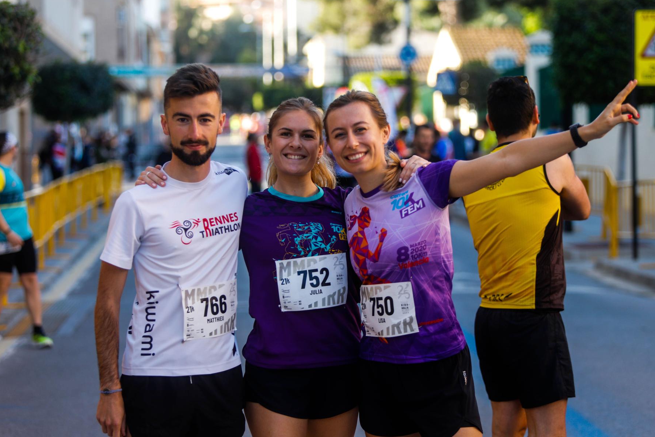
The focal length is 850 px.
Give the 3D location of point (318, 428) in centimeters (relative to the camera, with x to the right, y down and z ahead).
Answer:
(-4, 86, 348)

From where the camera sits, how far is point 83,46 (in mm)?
40100

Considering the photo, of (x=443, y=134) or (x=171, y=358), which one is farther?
(x=443, y=134)

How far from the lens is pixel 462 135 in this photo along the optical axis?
2004cm

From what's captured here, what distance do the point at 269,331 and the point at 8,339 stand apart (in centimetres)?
594

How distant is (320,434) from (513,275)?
1118 mm

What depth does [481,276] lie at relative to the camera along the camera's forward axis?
4.01m

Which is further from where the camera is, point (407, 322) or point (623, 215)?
point (623, 215)

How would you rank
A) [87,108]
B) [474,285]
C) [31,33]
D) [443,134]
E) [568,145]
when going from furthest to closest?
[443,134], [87,108], [474,285], [31,33], [568,145]

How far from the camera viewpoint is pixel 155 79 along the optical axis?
249 ft

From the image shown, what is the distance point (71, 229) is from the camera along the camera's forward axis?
16.8 m

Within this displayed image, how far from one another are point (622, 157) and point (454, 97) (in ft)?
70.2

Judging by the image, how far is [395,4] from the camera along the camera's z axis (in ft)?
150

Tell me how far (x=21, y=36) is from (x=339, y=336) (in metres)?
6.97

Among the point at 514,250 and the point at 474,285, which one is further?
the point at 474,285

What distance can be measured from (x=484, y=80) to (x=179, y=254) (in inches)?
1308

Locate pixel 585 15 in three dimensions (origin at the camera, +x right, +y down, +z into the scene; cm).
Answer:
(425, -335, 1404)

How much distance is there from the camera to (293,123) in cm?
357

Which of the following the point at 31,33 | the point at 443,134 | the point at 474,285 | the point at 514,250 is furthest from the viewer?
the point at 443,134

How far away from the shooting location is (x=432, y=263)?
335 centimetres

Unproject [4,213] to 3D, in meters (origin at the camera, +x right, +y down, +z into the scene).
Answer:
(-3.08, -0.04, 8.07)

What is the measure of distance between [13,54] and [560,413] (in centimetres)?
725

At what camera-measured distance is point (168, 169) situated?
3.38 meters
